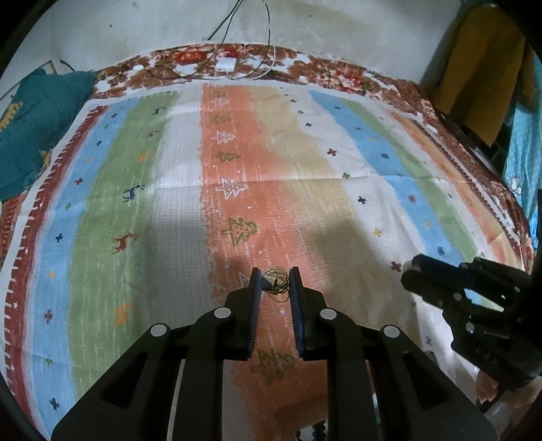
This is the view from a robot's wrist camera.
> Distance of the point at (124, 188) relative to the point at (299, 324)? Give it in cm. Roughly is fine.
approx 30 centimeters
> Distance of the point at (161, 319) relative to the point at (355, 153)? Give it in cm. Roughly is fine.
approx 42 centimeters
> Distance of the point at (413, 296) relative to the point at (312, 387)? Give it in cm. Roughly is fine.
approx 17 centimeters
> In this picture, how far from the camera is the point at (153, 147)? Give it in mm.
About 298 millimeters from the camera.
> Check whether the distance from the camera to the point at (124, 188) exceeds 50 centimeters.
no
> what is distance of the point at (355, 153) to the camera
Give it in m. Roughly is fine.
About 0.38 meters.
